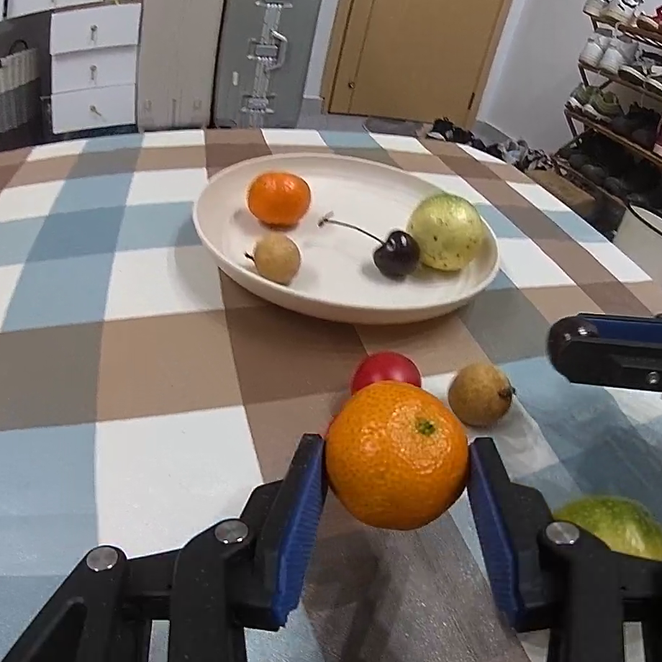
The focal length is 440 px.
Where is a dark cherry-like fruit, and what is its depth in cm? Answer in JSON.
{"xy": [399, 252], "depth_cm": 26.0}
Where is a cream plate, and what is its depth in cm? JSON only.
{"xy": [339, 285], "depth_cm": 25.6}
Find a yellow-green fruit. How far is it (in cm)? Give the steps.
Position in the image: (447, 227)
Endpoints: (431, 196), (464, 267)
Size in pixels = √((464 - 431)² + (267 - 196)²) = 78 px
Physical size ≈ 4.8 cm
Distance from the camera = focal length · physical size / size in pixels = 440 · 4.8 / 78 = 27.1 cm
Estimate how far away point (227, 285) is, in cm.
23.1
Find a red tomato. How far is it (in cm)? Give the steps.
Position in the image: (383, 366)
Endpoints: (353, 374), (416, 367)
Size in pixels = √((416 - 353)² + (374 - 367)²) = 63 px
Physical size ≈ 2.6 cm
Distance from the camera = focal length · physical size / size in pixels = 440 · 2.6 / 63 = 18.2 cm
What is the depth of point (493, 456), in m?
0.11
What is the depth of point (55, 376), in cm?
15.7
